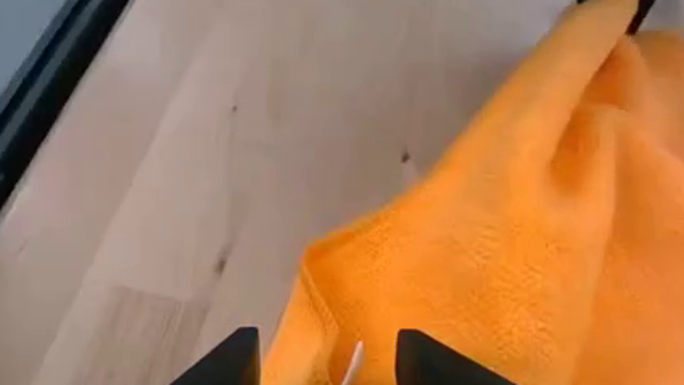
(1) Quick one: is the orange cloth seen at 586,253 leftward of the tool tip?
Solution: no
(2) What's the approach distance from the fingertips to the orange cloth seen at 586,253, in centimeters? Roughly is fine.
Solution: approximately 4 centimeters
